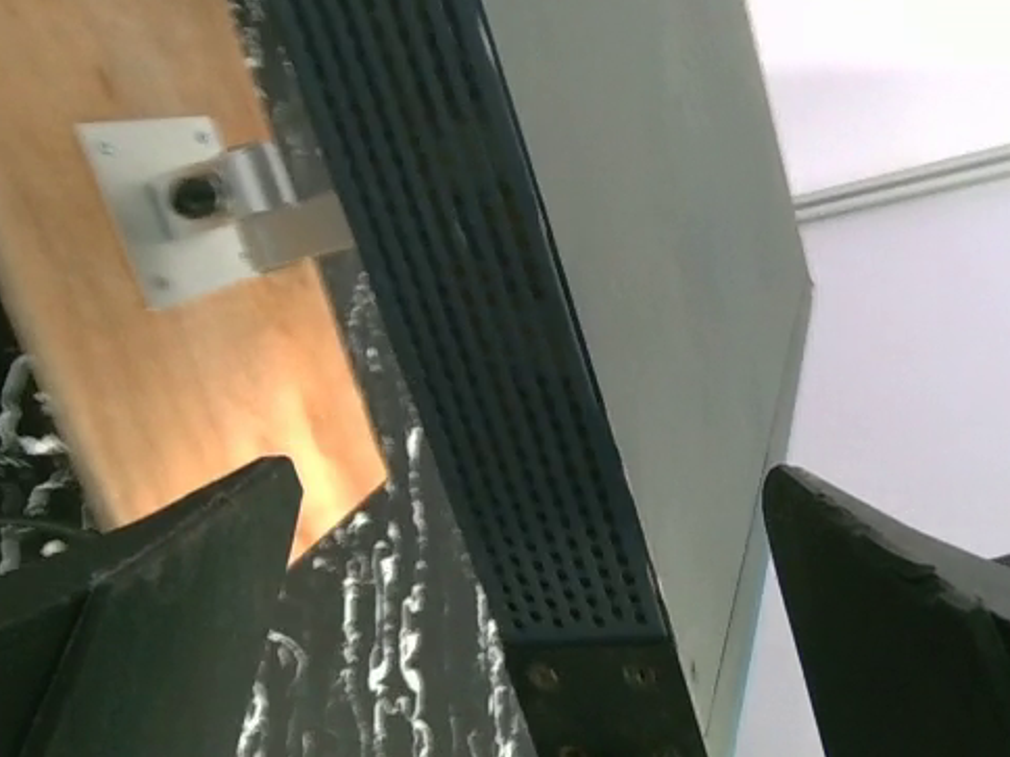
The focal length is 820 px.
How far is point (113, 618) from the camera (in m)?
0.08
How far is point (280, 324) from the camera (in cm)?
52.8
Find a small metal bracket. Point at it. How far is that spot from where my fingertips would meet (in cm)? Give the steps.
Where the fingertips would meet: at (528, 474), depth ≈ 14.9 cm
Small metal bracket: at (209, 215), depth ≈ 43.4 cm
Ahead = object depth − fingertip depth = 43.4 − 14.9 = 28.5 cm
Right of the fingertips ≈ -17.5 cm
Down from the fingertips ≈ -10.1 cm
Distance = √(ahead² + right² + down²) = √(28.5² + (-17.5)² + (-10.1)²) = 34.9 cm
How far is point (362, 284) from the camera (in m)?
0.64
